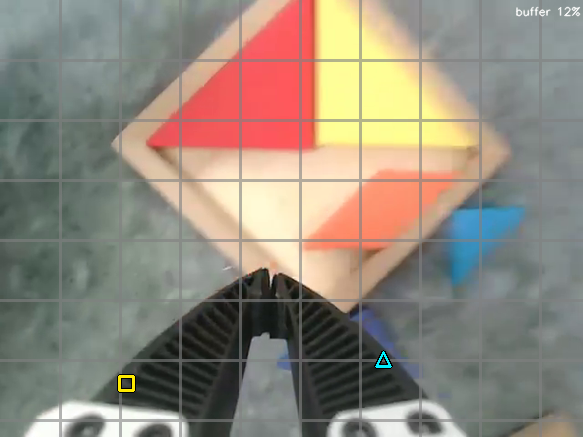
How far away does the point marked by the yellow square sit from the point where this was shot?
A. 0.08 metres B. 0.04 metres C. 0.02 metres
A

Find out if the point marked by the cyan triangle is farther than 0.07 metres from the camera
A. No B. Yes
B

